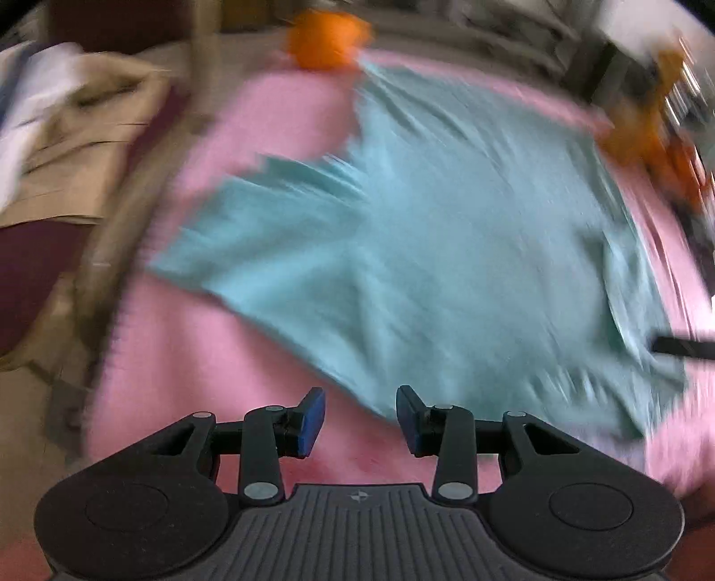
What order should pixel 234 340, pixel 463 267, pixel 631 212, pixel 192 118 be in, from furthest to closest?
pixel 631 212, pixel 192 118, pixel 463 267, pixel 234 340

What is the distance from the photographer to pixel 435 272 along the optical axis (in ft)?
0.738

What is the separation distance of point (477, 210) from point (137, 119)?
12.41 inches

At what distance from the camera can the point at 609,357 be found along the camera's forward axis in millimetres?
213

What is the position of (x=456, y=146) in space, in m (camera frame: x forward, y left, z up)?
(0.305, -0.100, 0.177)

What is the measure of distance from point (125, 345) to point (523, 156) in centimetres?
42.4

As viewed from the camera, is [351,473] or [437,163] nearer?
[351,473]

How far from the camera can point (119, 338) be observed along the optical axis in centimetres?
18.0

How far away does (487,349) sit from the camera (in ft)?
0.667

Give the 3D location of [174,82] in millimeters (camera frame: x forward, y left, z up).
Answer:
(253, 203, 255)

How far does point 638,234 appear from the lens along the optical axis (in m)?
0.286

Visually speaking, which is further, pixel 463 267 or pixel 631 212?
pixel 631 212

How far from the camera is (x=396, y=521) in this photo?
52 millimetres

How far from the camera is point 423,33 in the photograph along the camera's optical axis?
5.127 feet

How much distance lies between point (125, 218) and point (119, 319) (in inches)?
3.53

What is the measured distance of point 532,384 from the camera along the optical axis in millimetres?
196

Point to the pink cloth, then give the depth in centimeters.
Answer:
(200, 380), 17.6 centimeters

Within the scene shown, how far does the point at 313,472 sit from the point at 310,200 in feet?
0.604
